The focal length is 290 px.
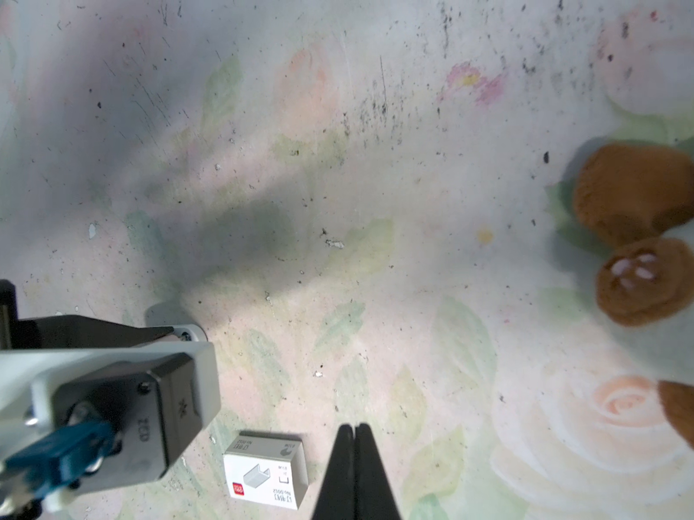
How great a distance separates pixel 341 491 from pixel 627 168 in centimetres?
15.0

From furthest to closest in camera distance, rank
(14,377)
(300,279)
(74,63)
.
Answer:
(74,63)
(300,279)
(14,377)

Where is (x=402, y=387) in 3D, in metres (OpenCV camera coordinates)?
(0.032, 0.069, 0.166)

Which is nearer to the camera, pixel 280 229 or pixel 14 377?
pixel 14 377

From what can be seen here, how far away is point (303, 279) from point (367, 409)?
0.084 metres

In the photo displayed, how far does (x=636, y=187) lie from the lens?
115 mm

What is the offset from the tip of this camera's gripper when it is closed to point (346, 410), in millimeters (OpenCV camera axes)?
(-1, 34, 88)

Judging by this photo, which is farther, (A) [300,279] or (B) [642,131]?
(A) [300,279]

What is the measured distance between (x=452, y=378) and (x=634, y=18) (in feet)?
0.555

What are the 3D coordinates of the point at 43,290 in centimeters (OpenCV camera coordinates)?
(-29.9, 2.8, 29.2)

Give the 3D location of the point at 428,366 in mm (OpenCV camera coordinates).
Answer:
(46, 56, 161)

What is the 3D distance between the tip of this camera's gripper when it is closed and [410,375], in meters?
0.081

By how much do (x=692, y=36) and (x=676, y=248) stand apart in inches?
3.38

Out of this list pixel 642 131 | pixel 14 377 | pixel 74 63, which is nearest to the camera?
pixel 14 377

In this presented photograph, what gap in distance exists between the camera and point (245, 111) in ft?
0.637

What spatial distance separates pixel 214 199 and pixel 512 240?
187 mm

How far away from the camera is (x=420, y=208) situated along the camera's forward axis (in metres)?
0.158

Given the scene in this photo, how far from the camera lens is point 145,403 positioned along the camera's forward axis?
8.6 centimetres

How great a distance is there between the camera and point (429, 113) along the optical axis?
154 millimetres

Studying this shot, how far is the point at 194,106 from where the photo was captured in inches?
8.24

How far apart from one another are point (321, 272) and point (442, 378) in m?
0.089

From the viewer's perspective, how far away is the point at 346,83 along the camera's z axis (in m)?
0.169

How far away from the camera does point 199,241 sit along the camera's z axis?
21.5 cm

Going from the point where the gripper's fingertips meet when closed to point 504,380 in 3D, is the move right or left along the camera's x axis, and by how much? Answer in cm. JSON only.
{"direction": "right", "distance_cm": 8.1}

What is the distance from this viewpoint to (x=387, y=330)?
0.550 ft

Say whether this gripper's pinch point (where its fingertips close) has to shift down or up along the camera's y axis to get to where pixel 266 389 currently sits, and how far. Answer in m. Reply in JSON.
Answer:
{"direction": "down", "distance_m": 0.030}
